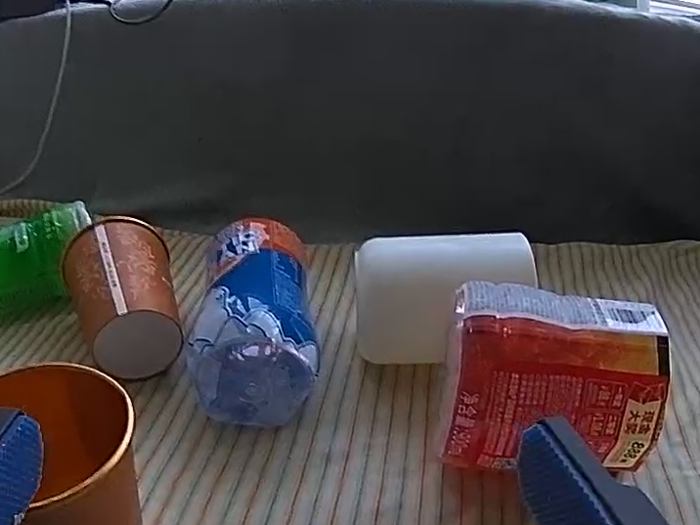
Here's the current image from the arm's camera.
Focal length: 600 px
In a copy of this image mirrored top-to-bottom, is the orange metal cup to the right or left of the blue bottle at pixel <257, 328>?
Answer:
Left
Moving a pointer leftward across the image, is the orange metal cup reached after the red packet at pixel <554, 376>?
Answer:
Yes
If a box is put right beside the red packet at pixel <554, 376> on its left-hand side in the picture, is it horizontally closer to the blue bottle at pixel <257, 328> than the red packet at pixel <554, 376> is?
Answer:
Yes
